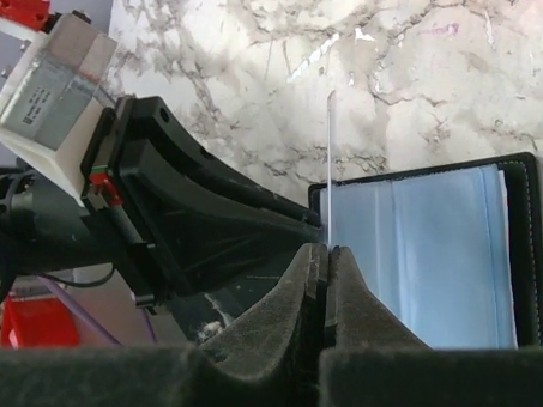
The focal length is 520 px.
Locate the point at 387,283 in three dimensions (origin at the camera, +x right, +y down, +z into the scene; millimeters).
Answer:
(61, 41, 266)

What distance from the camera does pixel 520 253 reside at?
20.3 cm

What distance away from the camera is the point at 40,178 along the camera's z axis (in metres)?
0.280

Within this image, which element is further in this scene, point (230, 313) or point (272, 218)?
point (230, 313)

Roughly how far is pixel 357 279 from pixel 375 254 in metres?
0.166

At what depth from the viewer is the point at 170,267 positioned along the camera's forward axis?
0.284 m

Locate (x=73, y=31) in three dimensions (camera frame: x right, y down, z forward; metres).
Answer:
(-0.077, -0.068, 0.216)

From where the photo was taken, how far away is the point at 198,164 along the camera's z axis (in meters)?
0.284

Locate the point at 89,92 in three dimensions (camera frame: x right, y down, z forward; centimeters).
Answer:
(-7.1, -4.4, 21.6)

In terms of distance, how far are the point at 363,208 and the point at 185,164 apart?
3.85 inches

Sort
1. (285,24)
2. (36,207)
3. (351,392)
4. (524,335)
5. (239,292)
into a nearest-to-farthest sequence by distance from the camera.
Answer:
(351,392) → (524,335) → (36,207) → (285,24) → (239,292)

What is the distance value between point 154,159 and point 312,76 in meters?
0.131

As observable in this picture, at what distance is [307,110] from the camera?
33.9cm

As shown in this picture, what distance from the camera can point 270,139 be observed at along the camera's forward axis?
378 millimetres

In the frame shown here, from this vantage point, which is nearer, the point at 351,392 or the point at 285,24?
the point at 351,392

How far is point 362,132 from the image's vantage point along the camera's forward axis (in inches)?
11.60

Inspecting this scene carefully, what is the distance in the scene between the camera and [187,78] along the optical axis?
49.5 centimetres

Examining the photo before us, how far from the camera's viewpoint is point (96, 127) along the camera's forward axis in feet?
0.843

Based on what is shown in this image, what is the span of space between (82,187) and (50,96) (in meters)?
0.049

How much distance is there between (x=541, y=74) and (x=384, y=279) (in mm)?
126

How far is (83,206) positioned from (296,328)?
188 mm

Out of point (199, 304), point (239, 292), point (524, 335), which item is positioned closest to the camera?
point (524, 335)

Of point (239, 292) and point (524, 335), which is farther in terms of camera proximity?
point (239, 292)
